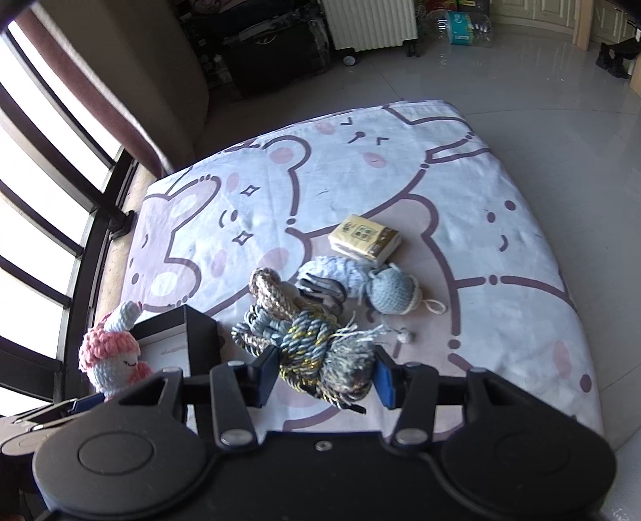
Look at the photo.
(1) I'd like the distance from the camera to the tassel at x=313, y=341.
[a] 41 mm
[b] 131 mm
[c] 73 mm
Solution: b
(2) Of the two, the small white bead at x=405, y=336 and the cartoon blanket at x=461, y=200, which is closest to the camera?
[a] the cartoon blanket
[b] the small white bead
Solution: b
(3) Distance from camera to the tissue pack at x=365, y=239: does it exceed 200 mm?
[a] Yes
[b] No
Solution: a
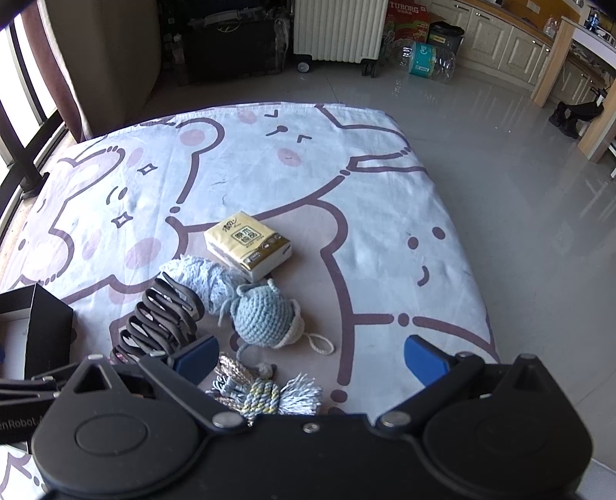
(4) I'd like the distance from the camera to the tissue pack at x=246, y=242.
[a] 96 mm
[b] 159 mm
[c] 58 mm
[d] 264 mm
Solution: d
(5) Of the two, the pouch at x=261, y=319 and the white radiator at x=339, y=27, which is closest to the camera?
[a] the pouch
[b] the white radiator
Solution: a
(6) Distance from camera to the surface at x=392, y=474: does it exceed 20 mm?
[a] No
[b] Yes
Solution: b
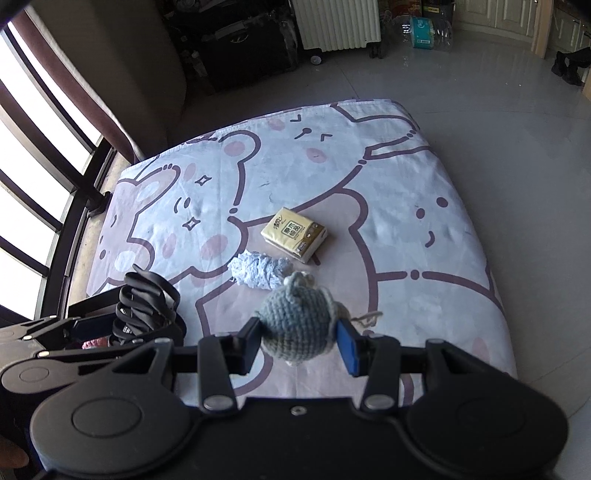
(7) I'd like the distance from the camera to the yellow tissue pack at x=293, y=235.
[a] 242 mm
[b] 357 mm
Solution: b
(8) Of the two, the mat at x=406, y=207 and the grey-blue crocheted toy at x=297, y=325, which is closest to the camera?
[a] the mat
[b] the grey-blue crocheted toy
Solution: b
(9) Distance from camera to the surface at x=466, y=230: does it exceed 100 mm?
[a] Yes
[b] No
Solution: a
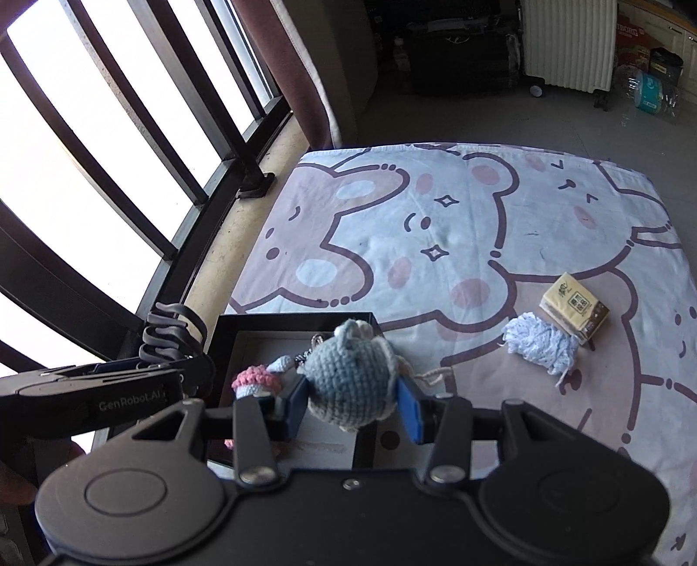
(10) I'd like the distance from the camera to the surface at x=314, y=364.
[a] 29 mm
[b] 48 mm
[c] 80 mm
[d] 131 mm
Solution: d
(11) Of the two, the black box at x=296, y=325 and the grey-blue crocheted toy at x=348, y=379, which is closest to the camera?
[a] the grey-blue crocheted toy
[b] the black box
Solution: a
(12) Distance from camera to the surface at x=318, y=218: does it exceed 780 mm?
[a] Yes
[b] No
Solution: b
